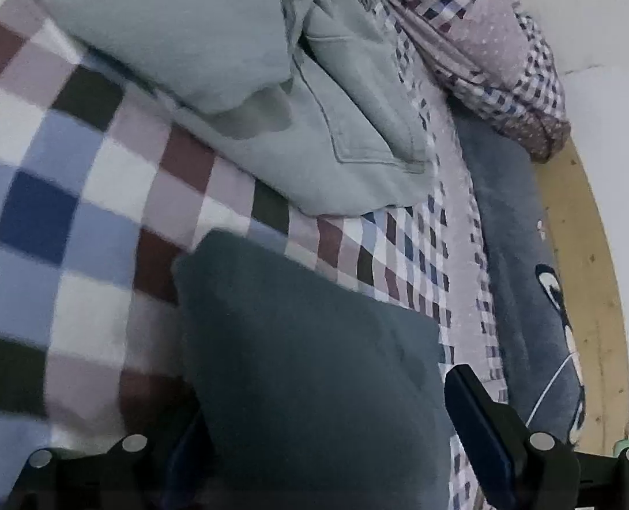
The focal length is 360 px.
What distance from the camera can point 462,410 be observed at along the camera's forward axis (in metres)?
0.094

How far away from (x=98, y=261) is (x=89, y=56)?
0.266 feet

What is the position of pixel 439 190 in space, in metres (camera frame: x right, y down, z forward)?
(0.181, -0.096, 0.491)

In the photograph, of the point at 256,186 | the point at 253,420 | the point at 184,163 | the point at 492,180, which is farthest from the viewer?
the point at 492,180

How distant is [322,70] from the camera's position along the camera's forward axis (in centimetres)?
21.8

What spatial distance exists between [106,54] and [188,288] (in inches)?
3.93

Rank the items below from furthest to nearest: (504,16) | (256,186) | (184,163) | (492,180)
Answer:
(492,180) > (504,16) > (256,186) > (184,163)

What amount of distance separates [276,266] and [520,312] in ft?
2.380

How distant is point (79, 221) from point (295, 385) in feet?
0.295

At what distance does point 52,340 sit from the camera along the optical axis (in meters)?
0.080

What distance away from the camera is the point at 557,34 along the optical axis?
0.923 metres

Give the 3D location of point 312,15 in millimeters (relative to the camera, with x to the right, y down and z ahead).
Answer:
(-4, -155, 191)

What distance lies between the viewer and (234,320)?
0.110m

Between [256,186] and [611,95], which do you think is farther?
[611,95]

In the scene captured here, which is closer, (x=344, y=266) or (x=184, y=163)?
(x=184, y=163)

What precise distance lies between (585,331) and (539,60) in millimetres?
793

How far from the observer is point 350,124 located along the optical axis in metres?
0.229

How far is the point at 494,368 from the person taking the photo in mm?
621

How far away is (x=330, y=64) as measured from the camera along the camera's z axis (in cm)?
21.7

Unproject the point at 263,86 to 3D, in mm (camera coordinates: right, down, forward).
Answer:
(-19, -62, 118)

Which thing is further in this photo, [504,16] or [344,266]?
[504,16]

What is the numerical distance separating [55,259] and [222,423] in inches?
2.80

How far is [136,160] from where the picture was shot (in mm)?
116
